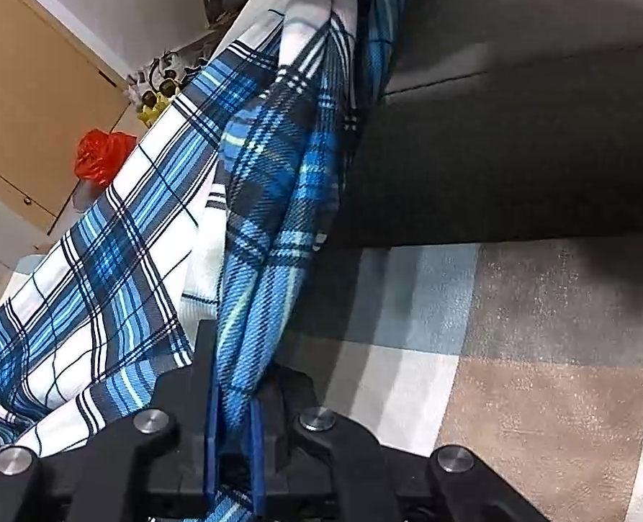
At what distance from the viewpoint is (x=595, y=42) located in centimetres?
10.2

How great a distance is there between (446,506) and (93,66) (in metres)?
1.99

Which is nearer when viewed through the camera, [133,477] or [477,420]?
[133,477]

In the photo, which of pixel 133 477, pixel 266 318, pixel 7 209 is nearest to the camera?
pixel 133 477

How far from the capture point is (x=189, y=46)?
1.43 meters

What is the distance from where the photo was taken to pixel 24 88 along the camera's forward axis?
1.34 metres

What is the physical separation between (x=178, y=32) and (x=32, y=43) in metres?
0.62

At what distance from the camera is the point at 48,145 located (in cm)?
145.0

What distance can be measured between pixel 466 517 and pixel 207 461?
1.81 inches

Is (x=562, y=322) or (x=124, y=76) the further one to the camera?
(x=124, y=76)

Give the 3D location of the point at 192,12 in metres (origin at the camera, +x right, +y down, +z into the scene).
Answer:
(-0.423, -0.874, 1.339)

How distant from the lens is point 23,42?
1299 millimetres

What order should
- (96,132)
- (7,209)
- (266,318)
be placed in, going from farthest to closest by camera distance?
(96,132) > (7,209) > (266,318)

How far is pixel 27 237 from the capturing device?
1.03m

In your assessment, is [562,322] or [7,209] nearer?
[562,322]

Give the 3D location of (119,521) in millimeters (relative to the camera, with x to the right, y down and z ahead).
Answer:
(-27, 39, 52)

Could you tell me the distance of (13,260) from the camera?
100.0 centimetres

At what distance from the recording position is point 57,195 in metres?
1.50

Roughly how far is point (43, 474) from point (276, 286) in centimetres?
6.3

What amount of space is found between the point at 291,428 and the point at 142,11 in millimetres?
1729

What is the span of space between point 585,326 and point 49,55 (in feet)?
6.32

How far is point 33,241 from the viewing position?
1.05 m

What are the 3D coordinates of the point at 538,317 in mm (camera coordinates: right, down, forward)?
(65, 18, 121)
